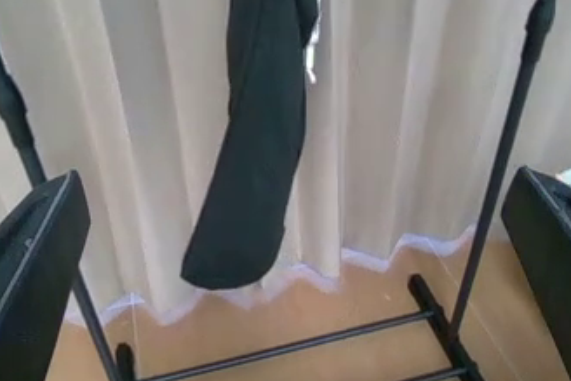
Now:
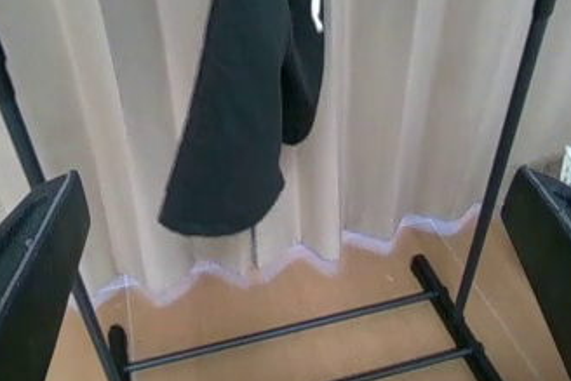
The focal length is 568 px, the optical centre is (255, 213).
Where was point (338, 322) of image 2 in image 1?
[338, 341]
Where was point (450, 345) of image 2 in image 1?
[445, 364]
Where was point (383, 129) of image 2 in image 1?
[382, 155]
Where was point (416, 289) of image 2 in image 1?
[413, 309]
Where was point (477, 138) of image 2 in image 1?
[472, 163]
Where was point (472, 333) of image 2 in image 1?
[467, 352]
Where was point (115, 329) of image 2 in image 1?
[122, 347]
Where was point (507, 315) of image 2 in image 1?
[501, 334]
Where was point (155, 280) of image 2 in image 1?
[161, 299]
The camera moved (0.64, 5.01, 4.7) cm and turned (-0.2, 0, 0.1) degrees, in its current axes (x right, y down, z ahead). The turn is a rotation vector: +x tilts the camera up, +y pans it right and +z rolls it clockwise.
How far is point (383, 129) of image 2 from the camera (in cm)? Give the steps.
Match in image 1: (382, 155)
Lens distortion: small
With the camera's turn undone = (382, 155) rotated by (0.2, 0, -0.1) degrees = (382, 153)
Parallax in y = 153 - 129 = 24 px
Pixels from centre = 153 - 213 = -60 px
Depth = (focal length × move down - pixels from centre × move ahead) / parallax = (568 × 5.01 - (-60) × 4.7) / 24 = (2845.68 - (-282)) / 24 = 3127.68 / 24 = 130.3 cm
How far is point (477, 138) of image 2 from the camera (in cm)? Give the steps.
Match in image 1: (472, 163)
Lens distortion: small
With the camera's turn undone = (472, 163) rotated by (0.2, 0, -0.1) degrees = (472, 161)
Parallax in y = 161 - 138 = 23 px
Pixels from centre = 161 - 213 = -52 px
Depth = (focal length × move down - pixels from centre × move ahead) / parallax = (568 × 5.01 - (-52) × 4.7) / 23 = (2845.68 - (-244.4)) / 23 = 3090.08 / 23 = 134.4 cm
